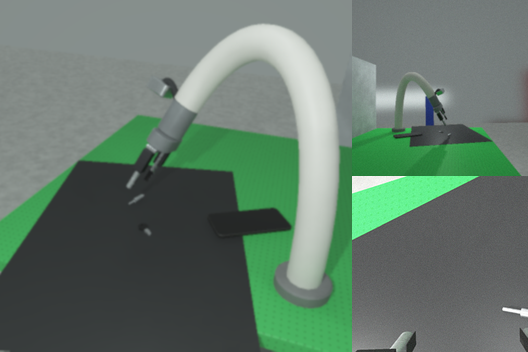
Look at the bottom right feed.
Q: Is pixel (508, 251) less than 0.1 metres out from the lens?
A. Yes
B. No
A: B. No
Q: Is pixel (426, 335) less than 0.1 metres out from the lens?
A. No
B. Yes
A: A. No
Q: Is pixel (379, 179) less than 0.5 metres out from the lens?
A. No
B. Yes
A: A. No
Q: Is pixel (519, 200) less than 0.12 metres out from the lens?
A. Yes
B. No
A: B. No
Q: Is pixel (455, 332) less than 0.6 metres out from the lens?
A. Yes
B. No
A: A. Yes
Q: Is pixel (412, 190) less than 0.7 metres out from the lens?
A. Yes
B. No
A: A. Yes
